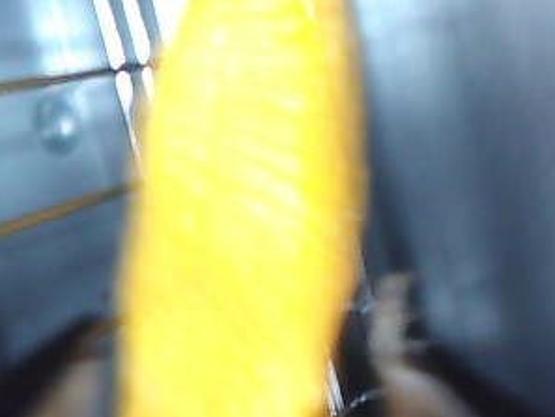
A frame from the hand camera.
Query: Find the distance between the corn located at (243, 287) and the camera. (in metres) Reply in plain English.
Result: It's about 0.126 metres away.
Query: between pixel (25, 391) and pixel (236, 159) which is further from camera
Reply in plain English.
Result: Farther: pixel (236, 159)
